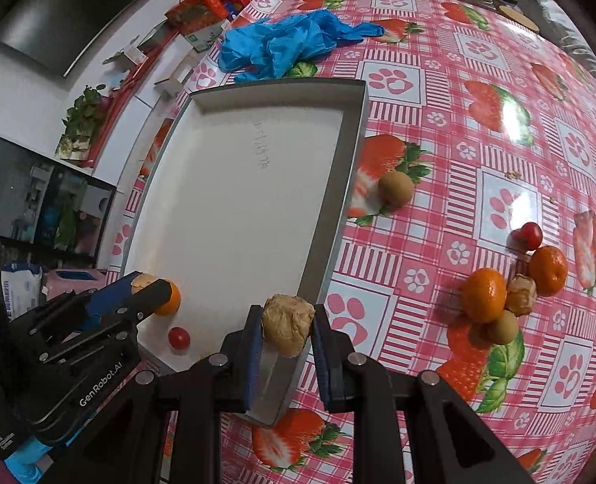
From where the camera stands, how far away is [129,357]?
9.1cm

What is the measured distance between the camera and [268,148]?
0.227 meters

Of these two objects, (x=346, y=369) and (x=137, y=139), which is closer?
(x=346, y=369)

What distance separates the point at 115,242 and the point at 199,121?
181 millimetres

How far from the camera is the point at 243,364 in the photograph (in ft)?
0.250

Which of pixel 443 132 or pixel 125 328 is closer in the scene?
pixel 125 328

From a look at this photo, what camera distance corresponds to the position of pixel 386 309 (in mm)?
170

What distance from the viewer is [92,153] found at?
975mm

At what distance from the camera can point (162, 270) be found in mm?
239

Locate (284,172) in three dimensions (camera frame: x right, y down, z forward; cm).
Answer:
(-1.2, -6.3, 21.6)

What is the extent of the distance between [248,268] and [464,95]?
28.4cm

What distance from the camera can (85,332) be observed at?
90 millimetres

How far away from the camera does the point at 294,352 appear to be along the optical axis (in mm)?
107

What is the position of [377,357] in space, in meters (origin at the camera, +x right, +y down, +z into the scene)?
(0.061, 0.085, 0.163)

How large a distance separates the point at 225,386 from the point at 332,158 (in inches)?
7.51

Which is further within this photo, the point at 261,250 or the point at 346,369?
the point at 261,250

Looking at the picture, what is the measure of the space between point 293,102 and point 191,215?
160 mm

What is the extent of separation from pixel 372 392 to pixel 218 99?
1.013 feet

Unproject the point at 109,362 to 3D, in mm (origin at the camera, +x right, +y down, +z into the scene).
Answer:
(-86, 55, 78)

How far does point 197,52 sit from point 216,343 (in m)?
2.058

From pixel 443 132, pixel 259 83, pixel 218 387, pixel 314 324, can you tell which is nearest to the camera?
pixel 218 387

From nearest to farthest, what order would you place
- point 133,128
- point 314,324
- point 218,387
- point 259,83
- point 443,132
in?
point 218,387, point 314,324, point 443,132, point 259,83, point 133,128

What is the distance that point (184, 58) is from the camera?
1093 mm
